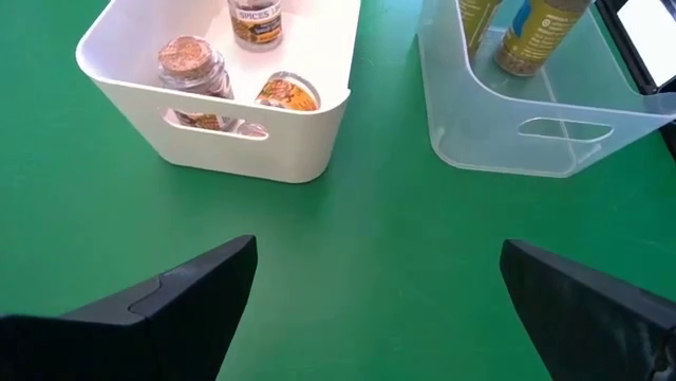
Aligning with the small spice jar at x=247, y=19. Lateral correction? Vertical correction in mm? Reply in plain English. Move the gripper 84 mm left and 93 mm up.
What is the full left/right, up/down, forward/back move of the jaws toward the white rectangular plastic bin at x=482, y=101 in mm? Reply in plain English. That's 71 mm right, 39 mm up and 107 mm forward.
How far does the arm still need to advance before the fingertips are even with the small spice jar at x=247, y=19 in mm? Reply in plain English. Roughly 199 mm ahead of the tips.
